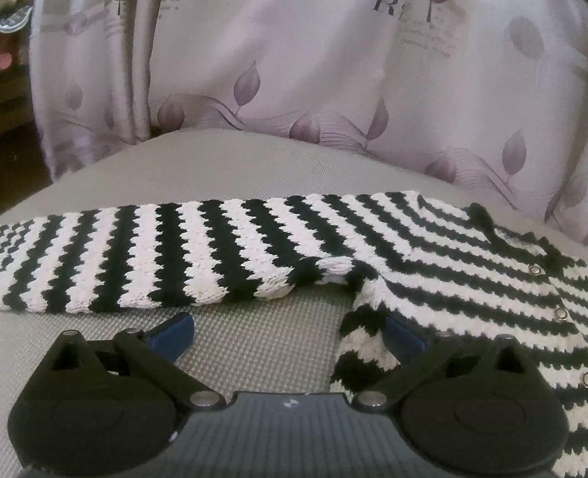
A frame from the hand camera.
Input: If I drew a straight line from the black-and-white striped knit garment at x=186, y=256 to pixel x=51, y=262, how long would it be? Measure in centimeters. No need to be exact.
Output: 12 centimeters
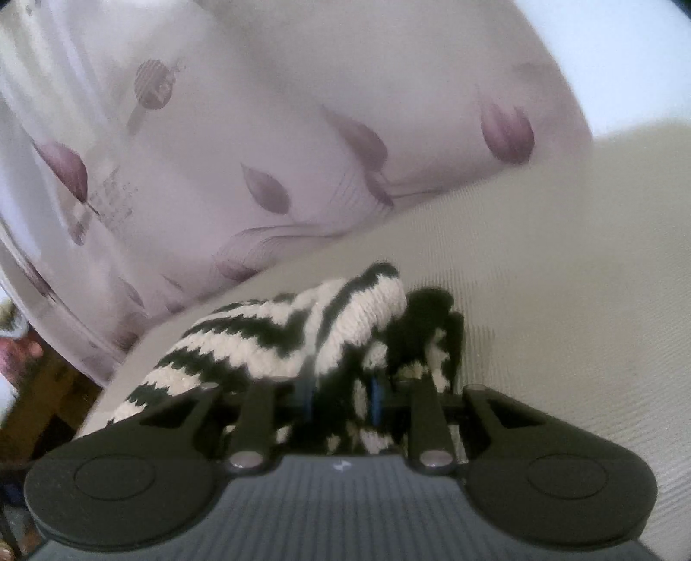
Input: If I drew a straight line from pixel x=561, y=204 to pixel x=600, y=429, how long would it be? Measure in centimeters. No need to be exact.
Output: 19 centimeters
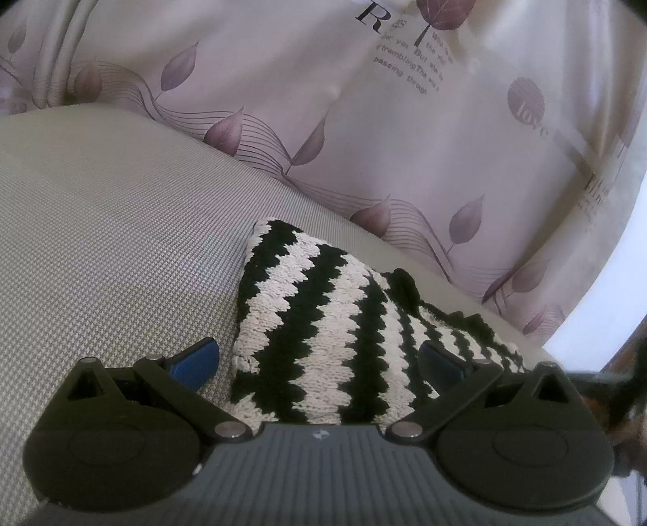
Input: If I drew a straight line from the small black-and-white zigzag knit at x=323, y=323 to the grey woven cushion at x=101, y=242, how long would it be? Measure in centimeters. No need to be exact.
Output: 15 centimeters
